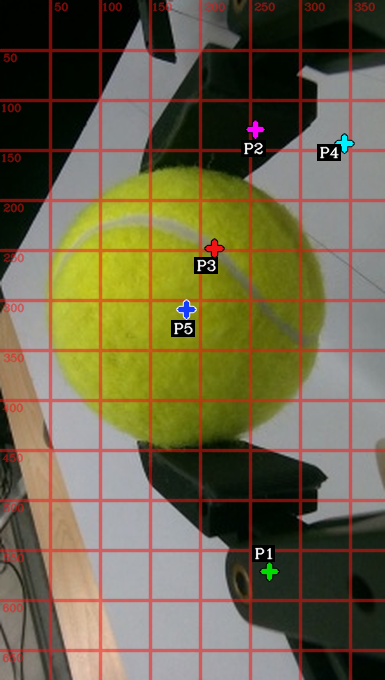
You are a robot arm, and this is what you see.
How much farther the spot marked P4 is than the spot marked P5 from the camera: 6.0 inches.
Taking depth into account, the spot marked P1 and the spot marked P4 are 9.6 inches apart.
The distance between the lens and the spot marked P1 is 2.6 inches.
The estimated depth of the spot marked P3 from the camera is 2.9 inches.
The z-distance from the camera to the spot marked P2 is 3.3 inches.
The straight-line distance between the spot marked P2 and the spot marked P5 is 1.8 inches.
